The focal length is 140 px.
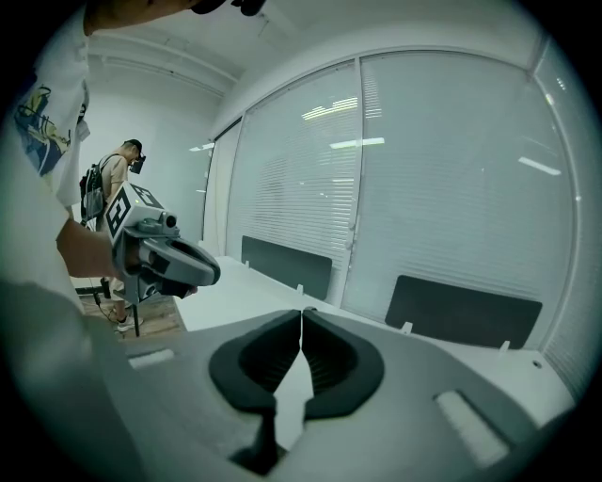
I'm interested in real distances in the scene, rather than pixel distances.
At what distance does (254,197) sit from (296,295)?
818 mm

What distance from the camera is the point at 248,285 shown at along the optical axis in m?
0.80

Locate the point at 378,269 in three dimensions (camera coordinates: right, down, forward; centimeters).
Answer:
(34.3, 12.7, 58.3)

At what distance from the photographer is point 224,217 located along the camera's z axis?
1364 mm

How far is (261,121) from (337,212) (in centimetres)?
119.2

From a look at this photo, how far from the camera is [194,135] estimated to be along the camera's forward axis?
1.61 metres

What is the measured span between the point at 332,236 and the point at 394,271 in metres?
0.33

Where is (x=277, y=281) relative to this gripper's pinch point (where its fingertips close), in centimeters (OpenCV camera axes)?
(-14.8, 20.7, 79.6)

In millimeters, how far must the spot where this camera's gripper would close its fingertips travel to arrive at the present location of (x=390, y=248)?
597

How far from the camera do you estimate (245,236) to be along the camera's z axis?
1.12 m

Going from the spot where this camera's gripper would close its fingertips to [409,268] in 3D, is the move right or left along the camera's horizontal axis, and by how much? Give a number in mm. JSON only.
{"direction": "right", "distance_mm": 460}

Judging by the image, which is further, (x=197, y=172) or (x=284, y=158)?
(x=197, y=172)

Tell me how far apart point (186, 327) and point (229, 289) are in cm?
33.9

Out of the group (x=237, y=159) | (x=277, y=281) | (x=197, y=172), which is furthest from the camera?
(x=197, y=172)

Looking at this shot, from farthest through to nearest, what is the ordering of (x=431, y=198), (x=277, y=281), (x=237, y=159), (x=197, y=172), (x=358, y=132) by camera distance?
(x=197, y=172), (x=237, y=159), (x=277, y=281), (x=358, y=132), (x=431, y=198)

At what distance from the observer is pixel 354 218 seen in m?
0.64

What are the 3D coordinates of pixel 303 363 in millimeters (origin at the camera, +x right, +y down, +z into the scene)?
(5, 366, 347)

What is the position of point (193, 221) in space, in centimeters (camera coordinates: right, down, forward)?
(-165.1, -29.9, 184.9)

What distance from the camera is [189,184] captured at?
173.6 cm

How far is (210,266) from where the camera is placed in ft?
0.47

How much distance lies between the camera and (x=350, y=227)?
0.65 metres

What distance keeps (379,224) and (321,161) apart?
473mm

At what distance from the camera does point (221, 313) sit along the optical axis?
1.674 ft

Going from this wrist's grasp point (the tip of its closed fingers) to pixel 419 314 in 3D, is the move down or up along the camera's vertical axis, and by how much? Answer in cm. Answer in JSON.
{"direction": "down", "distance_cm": 24.7}

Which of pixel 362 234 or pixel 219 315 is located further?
pixel 362 234

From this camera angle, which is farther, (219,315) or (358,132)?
(358,132)

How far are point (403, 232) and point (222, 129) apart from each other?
2.52 metres
